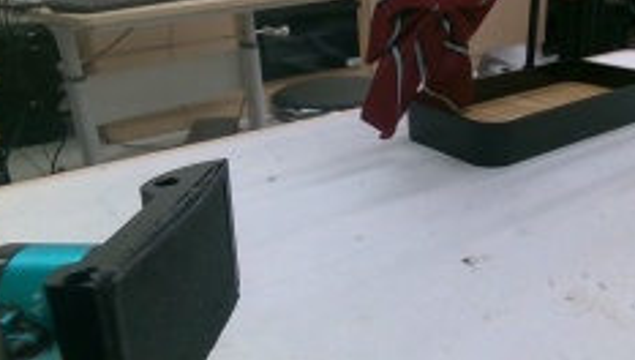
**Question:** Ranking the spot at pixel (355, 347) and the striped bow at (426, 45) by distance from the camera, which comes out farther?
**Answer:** The striped bow at (426, 45)

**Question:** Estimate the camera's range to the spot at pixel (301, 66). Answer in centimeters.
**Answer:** Approximately 294.3 cm

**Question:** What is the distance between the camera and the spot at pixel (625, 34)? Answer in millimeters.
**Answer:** Approximately 3177 mm

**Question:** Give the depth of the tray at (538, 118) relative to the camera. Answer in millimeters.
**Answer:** Approximately 364 mm

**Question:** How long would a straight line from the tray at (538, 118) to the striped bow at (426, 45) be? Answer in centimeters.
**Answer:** Approximately 8.6 cm

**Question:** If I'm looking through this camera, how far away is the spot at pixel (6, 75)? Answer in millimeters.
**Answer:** Approximately 2511 mm

